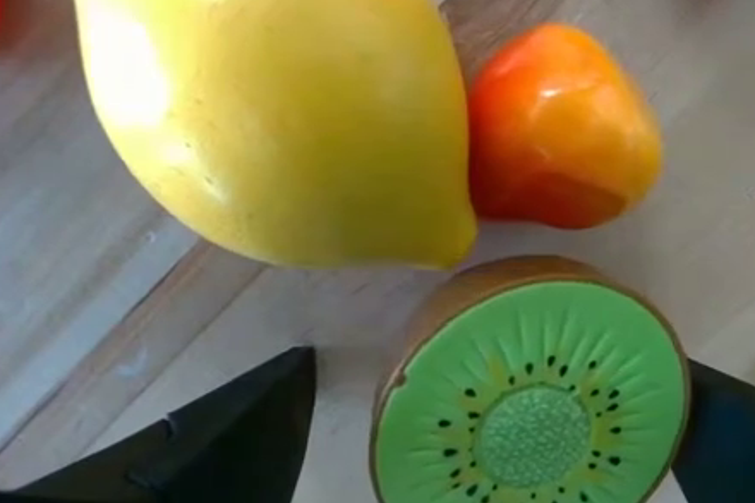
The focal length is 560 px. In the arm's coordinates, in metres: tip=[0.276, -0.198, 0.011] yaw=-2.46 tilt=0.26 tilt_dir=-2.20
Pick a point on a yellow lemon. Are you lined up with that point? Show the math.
Yellow lemon: pixel (278, 114)
Spot straight below the gripper: (478, 377)
Error right in the image ≈ -0.034 m
Error up in the image ≈ 0.049 m
Image right, in the arm's axes = (cos(yaw), sin(yaw)) = (cos(-2.46), sin(-2.46)) = (-0.777, -0.630)
Image up, in the arm's axes = (-sin(yaw), cos(yaw)) = (0.630, -0.777)
Move = error right × image right + error up × image up = -0.034 × (-0.777, -0.630) + 0.049 × (0.630, -0.777) = (0.057, -0.017) m
Goal = tip + move = (0.276, -0.198) + (0.057, -0.017) = (0.333, -0.215) m
Distance to move = √(0.057² + (-0.017)²) = 0.059 m
Lined up (within 0.02 m)? 0.059 ≥ 0.02, so no
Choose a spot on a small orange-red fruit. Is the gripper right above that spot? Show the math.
Small orange-red fruit: pixel (563, 126)
Spot straight below the gripper: (478, 377)
Error right in the image ≈ 0.003 m
Error up in the image ≈ 0.048 m
Image right, in the arm's axes = (cos(yaw), sin(yaw)) = (cos(-2.46), sin(-2.46)) = (-0.777, -0.630)
Image up, in the arm's axes = (-sin(yaw), cos(yaw)) = (0.630, -0.777)
Move = error right × image right + error up × image up = 0.003 × (-0.777, -0.630) + 0.048 × (0.630, -0.777) = (0.028, -0.039) m
Goal = tip + move = (0.276, -0.198) + (0.028, -0.039) = (0.304, -0.237) m
Distance to move = √(0.028² + (-0.039)²) = 0.048 m
Lined up (within 0.02 m)? 0.048 ≥ 0.02, so no
